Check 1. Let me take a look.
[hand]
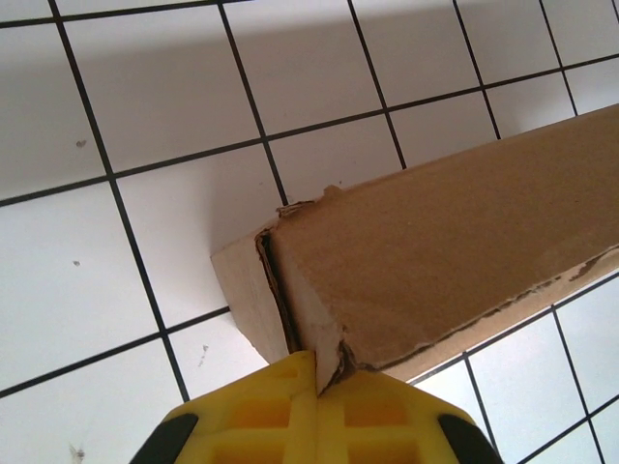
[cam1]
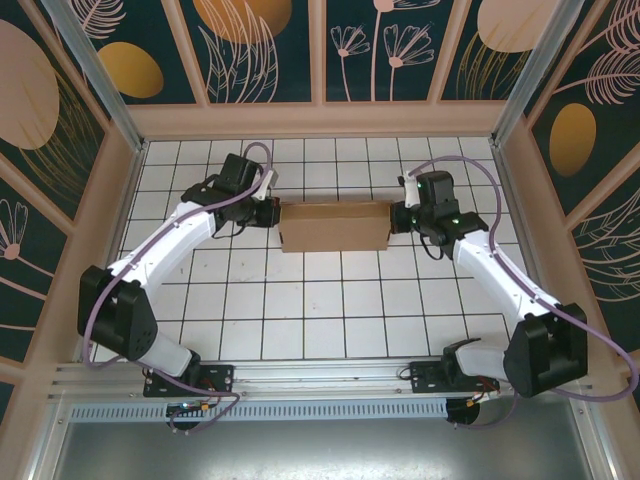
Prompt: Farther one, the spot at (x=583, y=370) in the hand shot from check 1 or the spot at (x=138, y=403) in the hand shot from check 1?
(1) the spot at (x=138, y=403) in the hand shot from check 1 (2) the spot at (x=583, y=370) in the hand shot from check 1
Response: 2

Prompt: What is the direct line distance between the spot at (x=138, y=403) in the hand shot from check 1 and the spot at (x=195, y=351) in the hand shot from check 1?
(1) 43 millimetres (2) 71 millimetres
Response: 1

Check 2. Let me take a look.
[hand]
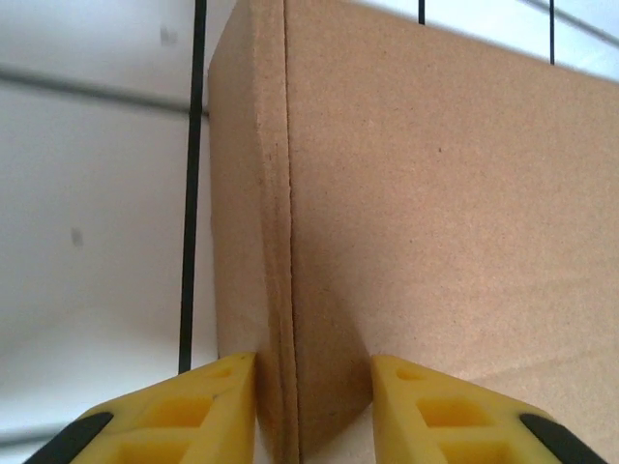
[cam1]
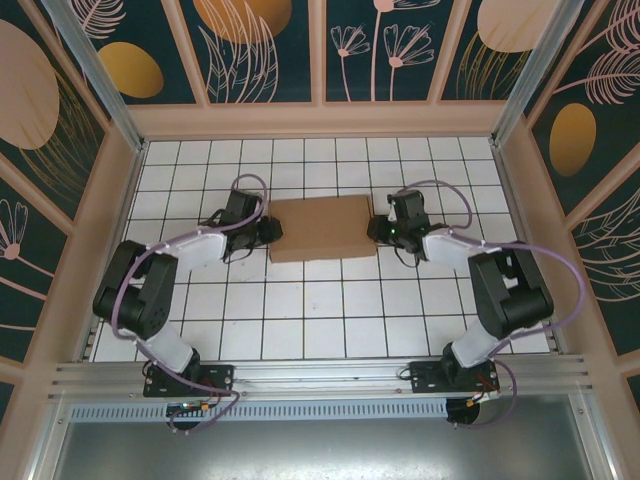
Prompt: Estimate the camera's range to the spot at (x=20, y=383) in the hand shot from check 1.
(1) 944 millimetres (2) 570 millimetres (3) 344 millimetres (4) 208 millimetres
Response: 4

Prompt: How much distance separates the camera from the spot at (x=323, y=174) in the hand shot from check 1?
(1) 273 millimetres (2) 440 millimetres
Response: 1

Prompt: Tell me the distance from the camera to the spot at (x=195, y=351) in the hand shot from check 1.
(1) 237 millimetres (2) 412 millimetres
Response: 1

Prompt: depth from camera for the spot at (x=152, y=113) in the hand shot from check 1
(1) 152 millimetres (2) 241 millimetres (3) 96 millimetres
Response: 2

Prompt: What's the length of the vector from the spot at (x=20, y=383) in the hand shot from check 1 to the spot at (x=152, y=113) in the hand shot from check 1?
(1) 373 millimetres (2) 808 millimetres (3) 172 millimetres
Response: 3

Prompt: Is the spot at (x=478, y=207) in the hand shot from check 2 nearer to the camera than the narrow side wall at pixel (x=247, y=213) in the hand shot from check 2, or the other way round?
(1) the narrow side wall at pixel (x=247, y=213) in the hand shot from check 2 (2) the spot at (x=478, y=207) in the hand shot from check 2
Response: 1

